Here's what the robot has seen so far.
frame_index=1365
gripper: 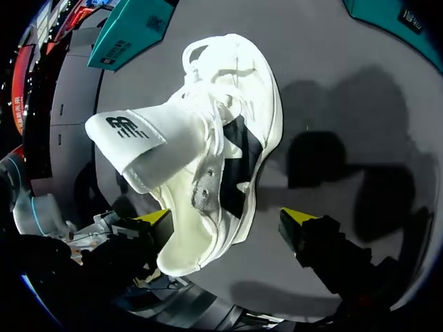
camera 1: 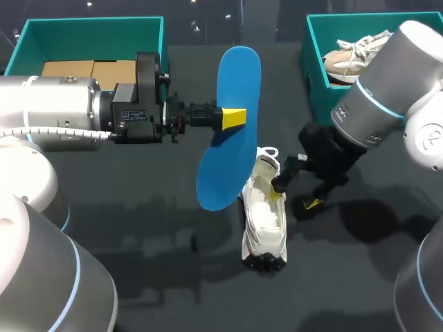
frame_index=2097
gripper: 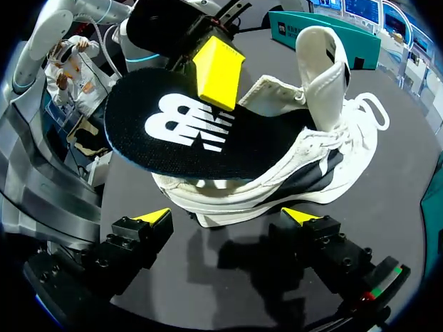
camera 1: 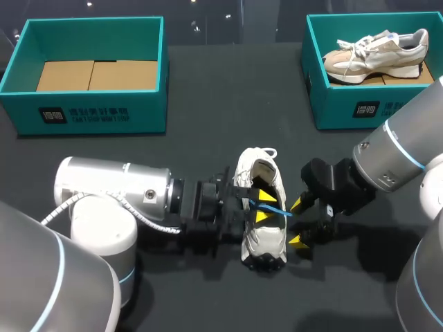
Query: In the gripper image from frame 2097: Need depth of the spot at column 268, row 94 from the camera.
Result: About 4.6 inches.
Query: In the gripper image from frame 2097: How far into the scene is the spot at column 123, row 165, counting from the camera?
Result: About 11.2 inches from the camera.
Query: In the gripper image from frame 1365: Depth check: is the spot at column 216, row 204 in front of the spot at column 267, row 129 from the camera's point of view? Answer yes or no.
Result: yes
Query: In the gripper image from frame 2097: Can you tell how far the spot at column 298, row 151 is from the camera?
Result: It's 3.2 inches away.
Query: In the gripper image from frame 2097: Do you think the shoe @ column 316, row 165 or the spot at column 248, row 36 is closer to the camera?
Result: That would be the shoe @ column 316, row 165.
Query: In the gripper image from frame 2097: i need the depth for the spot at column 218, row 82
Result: 2.5 inches or so.
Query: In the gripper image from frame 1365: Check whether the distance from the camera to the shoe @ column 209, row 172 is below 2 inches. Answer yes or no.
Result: no
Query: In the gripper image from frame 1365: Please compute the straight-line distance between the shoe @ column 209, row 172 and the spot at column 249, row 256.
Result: About 7.6 inches, straight-line.
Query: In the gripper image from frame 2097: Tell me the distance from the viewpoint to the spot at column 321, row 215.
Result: Roughly 5.8 inches.
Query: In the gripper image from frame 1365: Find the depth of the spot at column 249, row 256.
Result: About 8.5 inches from the camera.
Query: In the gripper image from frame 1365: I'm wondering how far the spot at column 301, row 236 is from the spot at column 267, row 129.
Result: That's roughly 4.2 inches.
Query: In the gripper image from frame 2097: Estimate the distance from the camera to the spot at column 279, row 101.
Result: It's roughly 4.8 inches from the lens.
